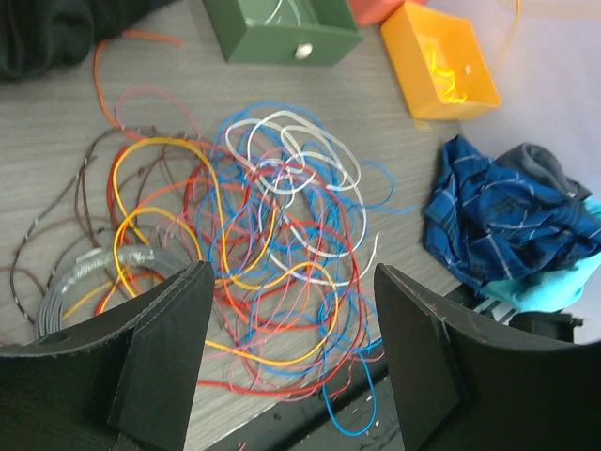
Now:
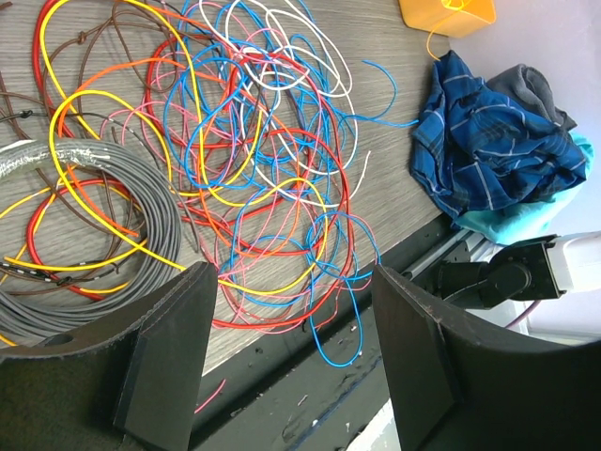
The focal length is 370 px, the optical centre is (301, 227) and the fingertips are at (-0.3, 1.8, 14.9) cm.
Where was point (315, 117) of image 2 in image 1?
[324, 209]
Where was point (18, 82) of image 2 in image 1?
[97, 208]
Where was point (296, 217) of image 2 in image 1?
[307, 296]
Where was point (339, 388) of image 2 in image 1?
out of view
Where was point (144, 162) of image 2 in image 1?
[180, 258]
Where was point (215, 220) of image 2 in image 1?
[236, 301]
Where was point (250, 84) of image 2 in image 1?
[266, 189]
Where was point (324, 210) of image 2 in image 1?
[334, 288]
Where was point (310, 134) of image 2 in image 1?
[319, 224]
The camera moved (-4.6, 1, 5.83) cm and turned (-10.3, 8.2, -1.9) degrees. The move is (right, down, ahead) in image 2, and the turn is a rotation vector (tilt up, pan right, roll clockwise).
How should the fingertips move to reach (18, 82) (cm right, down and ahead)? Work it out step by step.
Match in image 1: (97, 208)
Lens distortion: small
Without the rotation = (97, 208) rotated by (10.3, -8.2, 1.9) degrees = (16, 126)
Shift in y = 126 − 82 = 44 px
Pixels from centre = 126 − 227 = -101 px
Depth = (focal length × move down − pixels from centre × move ahead) ÷ shift = (370 × 1 − (-101) × 5.83) ÷ 44 = (370 − (-588.83)) ÷ 44 = 958.83 ÷ 44 = 21.8 cm
Right of the camera ≈ -16.9 cm
Down from the camera ≈ -8.7 cm
Offset = (right, down, depth) − fingertips = (-16.9, -8.7, 21.8) − (-0.3, 1.8, 14.9) = (-16.6, -10.5, 6.9) cm
Between the fingers? no
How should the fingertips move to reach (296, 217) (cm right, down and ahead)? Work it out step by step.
Match in image 1: (307, 296)
Lens distortion: small
Without the rotation = (307, 296) rotated by (10.3, -8.2, 1.9) degrees = (253, 228)
Shift in x = 253 − 296 = -43 px
Pixels from centre = 253 − 301 = -48 px
Depth = (focal length × move right − pixels from centre × move ahead) ÷ shift = (370 × (-4.6) − (-48) × 5.83) ÷ (-43) = (-1702 − (-279.84)) ÷ (-43) = -1422.16 ÷ (-43) = 33.1 cm
Right of the camera = (x − centre x) × depth ÷ focal length = (296 − 301) × 33.1 ÷ 370 = -0.4 cm
Down from the camera = (y − centre y) × depth ÷ focal length = (217 − 227) × 33.1 ÷ 370 = -0.9 cm
Offset = (right, down, depth) − fingertips = (-0.4, -0.9, 33.1) − (-0.3, 1.8, 14.9) = (-0.1, -2.7, 18.2) cm
Between the fingers? no
